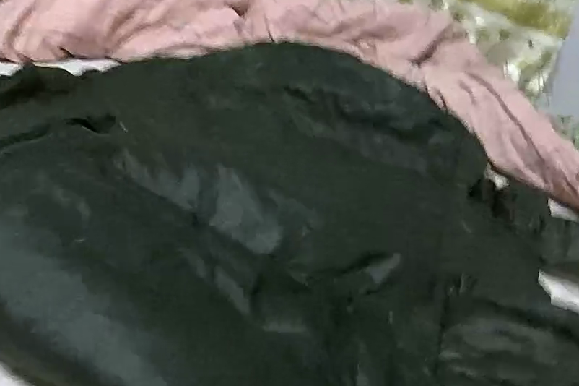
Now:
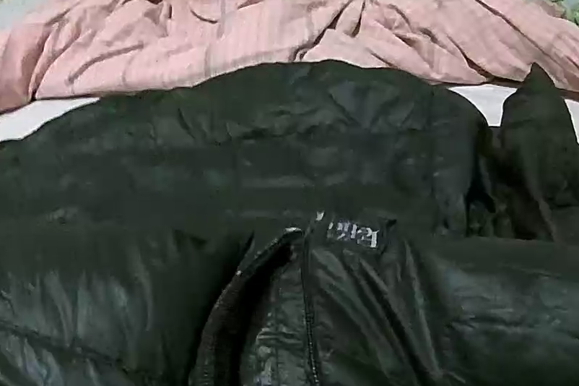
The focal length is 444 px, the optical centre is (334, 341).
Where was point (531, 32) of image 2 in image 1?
[537, 141]
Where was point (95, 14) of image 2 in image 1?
[189, 4]
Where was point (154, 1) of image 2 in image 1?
[240, 14]
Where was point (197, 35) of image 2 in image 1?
hidden
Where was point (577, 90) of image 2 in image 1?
[559, 196]
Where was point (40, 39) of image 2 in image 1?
[133, 6]
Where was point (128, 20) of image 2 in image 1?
[219, 23]
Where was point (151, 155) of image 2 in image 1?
[256, 139]
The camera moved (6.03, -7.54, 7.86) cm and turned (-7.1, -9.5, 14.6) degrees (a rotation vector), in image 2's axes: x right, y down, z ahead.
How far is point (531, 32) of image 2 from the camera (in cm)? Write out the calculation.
Match in image 1: (537, 141)
Lens distortion: too large to triangulate
Estimated depth ≈ 35.8 cm
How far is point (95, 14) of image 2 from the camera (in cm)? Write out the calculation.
Match in image 1: (189, 4)
Lens distortion: too large to triangulate
Estimated depth ≈ 45.4 cm
